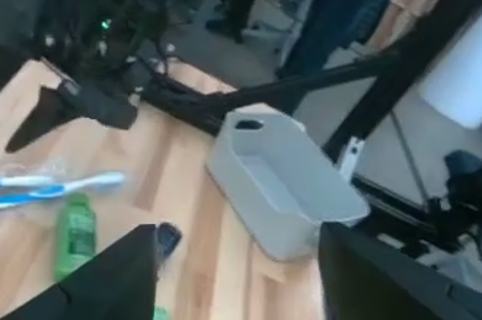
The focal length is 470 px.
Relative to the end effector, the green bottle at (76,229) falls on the left.
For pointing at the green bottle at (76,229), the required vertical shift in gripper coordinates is down.
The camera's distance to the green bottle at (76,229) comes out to 18 inches.
